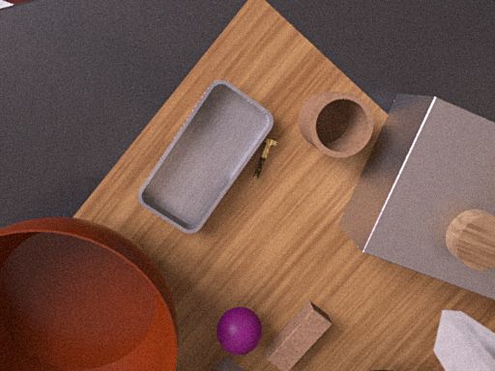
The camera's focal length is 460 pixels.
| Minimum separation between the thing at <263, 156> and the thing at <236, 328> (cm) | 10.8 |
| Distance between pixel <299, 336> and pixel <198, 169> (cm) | 16.4 |
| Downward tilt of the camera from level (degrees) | 76 |
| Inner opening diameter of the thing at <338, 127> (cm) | 3.7 |
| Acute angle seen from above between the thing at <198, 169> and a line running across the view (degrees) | 55 |
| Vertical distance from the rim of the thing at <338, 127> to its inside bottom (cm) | 4.3 |
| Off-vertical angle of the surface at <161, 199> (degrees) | 89 |
